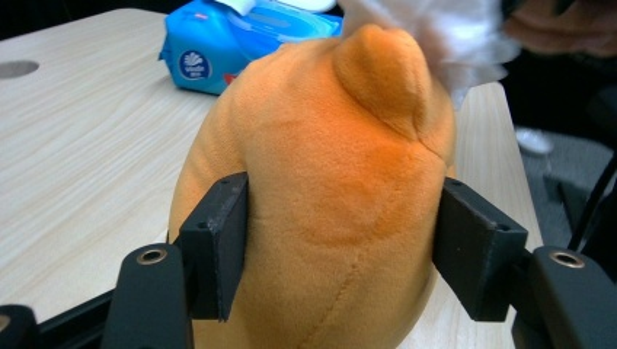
hey which is further back, the surface at (99, 67) or the surface at (479, 291)
Answer: surface at (99, 67)
the surface at (210, 93) further than 0.18 metres from cam
Reply YES or NO.
Answer: YES
What depth would a depth sensor at the camera report for the surface at (162, 77), in m? Number only.
Answer: 0.345
What's the distance from my viewpoint to the surface at (411, 239), in m? Number only.
Answer: 0.077
